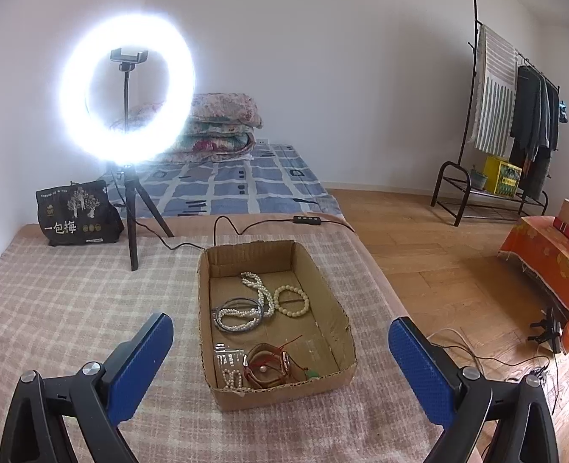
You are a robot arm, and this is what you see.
the pink checked cloth at (65,304) depth value ... 33 centimetres
the spot at (106,120) camera distance ... 101 centimetres
the shallow cardboard box at (277,394) depth (from camera) ... 23 centimetres
the pink checked cloth at (65,304) to the shallow cardboard box at (277,394) dist ... 40 centimetres
depth to the spot at (232,63) ... 135 centimetres
the spot at (141,371) camera depth ... 8 centimetres
distance camera to the spot at (121,161) ... 42 centimetres
